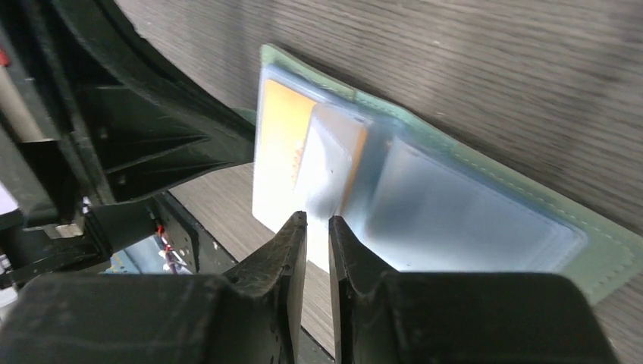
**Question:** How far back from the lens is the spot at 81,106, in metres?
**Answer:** 0.114 m

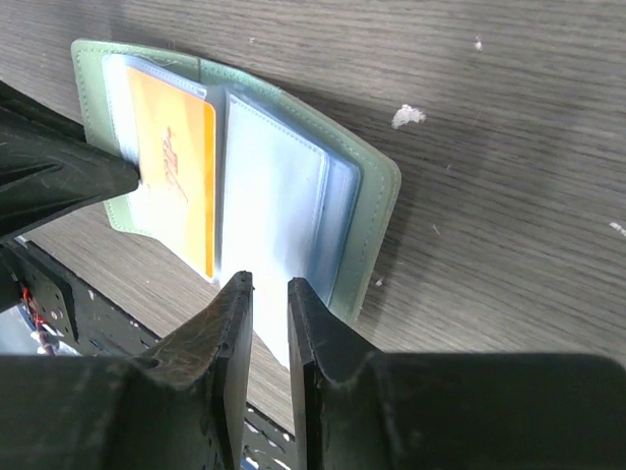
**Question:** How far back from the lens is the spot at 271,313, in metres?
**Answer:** 0.185 m

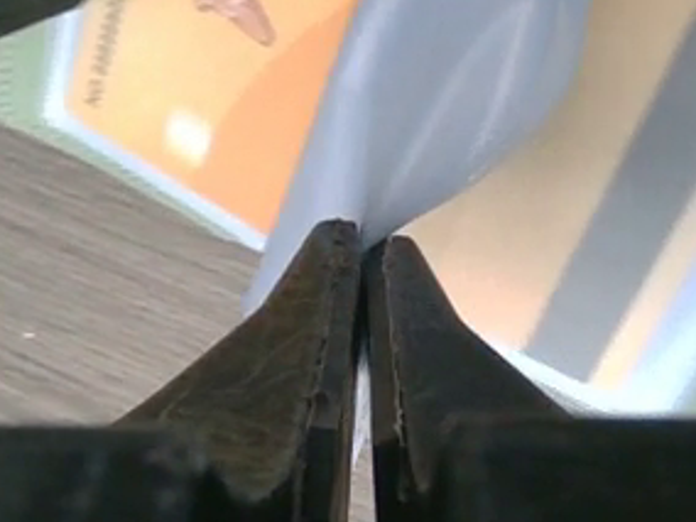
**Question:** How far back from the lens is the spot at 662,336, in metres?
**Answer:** 0.187 m

